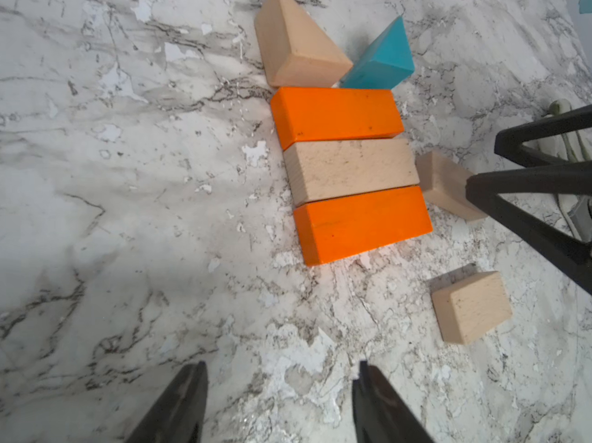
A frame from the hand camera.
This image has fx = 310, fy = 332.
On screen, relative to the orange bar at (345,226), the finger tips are lower.
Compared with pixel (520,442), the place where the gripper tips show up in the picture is higher.
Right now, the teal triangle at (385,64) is 17.0cm from the gripper tips.
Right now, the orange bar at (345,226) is 8.3cm from the gripper tips.
